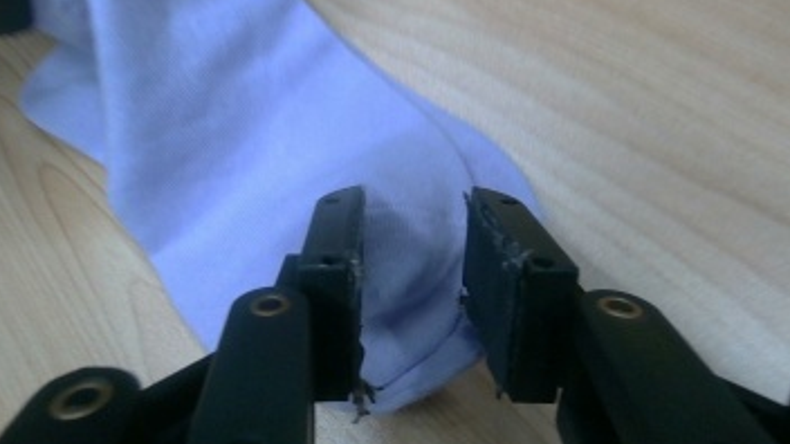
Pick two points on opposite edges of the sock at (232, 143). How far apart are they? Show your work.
Actual size ≈ 8.5 cm
Opposite edges: (144, 246), (329, 33)
Size in the image = sqrt((329 - 144)^2 + (246 - 33)^2) = 282 px
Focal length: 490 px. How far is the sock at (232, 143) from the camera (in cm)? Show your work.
Distance = focal length * actual size / size in the image = 490 * 8.5 / 282 = 14.8 cm
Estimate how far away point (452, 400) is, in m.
0.11
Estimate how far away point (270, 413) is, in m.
0.05
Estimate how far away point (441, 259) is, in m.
0.10
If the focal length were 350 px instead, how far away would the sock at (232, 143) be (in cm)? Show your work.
Distance = focal length * actual size / size in the image = 350 * 8.5 / 282 = 10.5 cm
